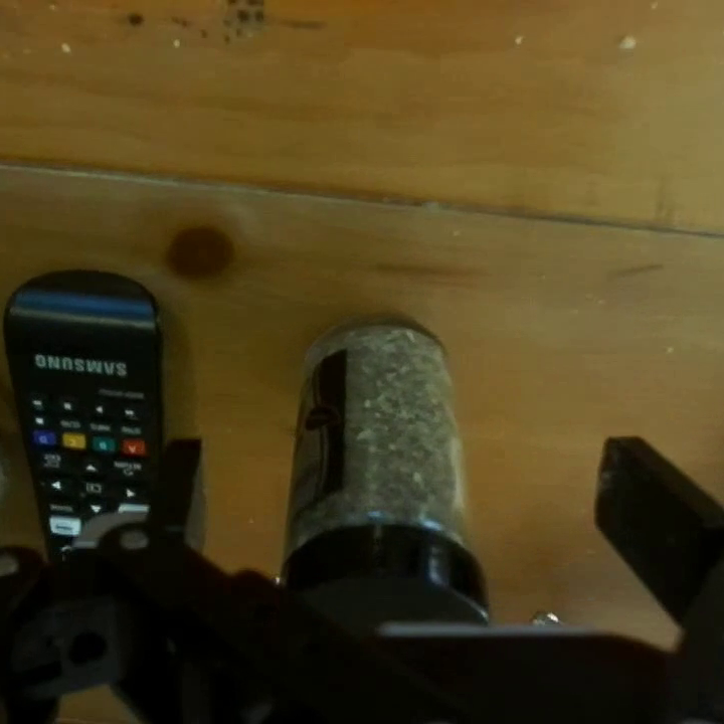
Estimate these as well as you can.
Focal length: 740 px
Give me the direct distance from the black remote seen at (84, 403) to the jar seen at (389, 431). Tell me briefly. Just about 9.0 centimeters.
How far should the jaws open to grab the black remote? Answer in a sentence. It measures about 4.4 centimeters.
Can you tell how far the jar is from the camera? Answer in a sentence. It's about 16.6 centimeters away.
